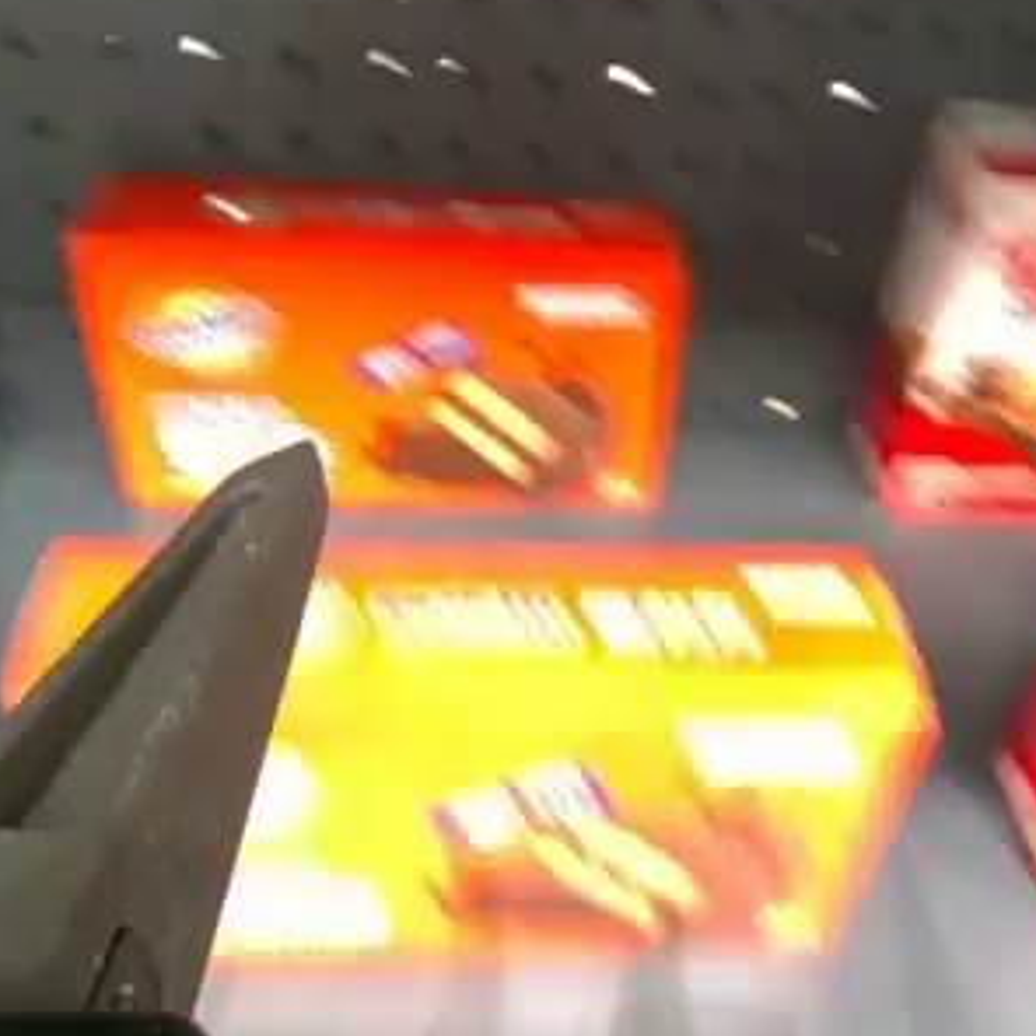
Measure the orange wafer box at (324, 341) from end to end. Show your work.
Actual size ~ 19.4 cm
Opposite edges: (85, 340), (680, 344)
Size in the image = sqrt((680 - 85)**2 + (344 - 340)**2) = 595 px
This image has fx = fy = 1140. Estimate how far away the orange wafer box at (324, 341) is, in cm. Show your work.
Distance from the camera = focal length * actual size / size in the image = 1140 * 19.4 / 595 = 37.2 cm
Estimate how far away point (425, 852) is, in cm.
27.0
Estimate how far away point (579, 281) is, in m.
0.38
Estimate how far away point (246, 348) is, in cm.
37.3
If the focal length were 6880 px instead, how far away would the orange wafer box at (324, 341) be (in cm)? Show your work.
Distance from the camera = focal length * actual size / size in the image = 6880 * 19.4 / 595 = 224.3 cm
